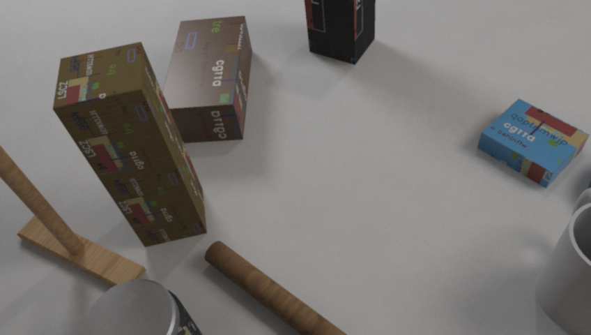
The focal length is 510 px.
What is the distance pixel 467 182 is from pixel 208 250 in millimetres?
289

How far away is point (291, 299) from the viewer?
1.529 feet

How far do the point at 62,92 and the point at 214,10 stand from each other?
46.7cm

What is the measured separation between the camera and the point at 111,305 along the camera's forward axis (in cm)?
39.6

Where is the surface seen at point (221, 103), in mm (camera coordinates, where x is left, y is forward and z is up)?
(85, 587, 74)

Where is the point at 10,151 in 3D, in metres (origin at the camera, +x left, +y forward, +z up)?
(0.373, 0.663, 0.021)

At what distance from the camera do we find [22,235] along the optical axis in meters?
0.560

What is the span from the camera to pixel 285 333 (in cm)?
47.1

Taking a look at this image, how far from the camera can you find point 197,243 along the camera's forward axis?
1.782 ft

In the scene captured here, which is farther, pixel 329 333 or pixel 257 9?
pixel 257 9

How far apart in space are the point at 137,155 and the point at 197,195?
0.115m

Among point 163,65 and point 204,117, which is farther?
point 163,65

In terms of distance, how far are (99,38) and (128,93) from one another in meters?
0.476

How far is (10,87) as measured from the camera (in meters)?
0.747

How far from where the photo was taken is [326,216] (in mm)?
547

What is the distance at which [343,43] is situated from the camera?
0.678 m

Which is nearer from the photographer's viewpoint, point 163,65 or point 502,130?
point 502,130

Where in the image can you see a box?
(532, 142)
